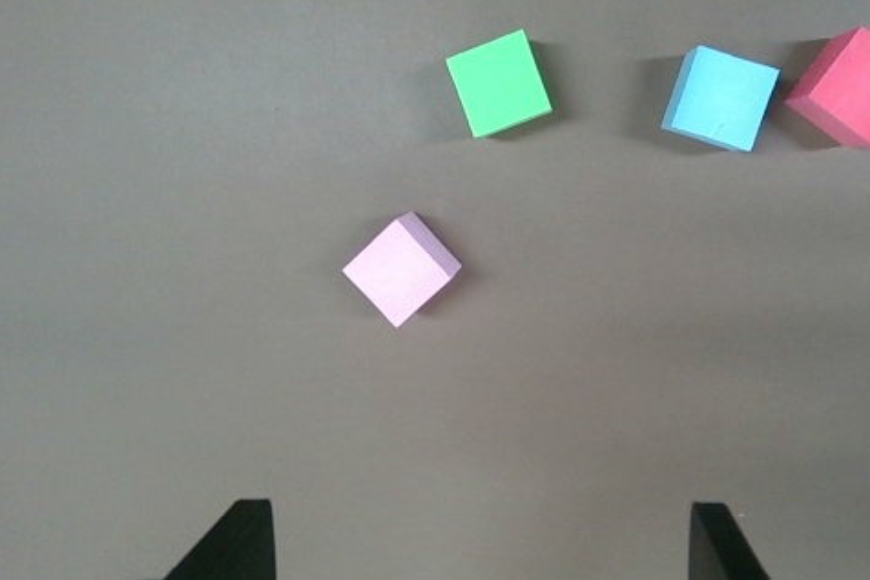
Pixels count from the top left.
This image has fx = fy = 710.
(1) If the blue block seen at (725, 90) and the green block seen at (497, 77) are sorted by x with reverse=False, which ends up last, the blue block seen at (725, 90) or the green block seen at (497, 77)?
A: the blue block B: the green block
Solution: A
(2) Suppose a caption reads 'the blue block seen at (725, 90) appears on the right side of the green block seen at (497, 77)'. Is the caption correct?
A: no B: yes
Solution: B
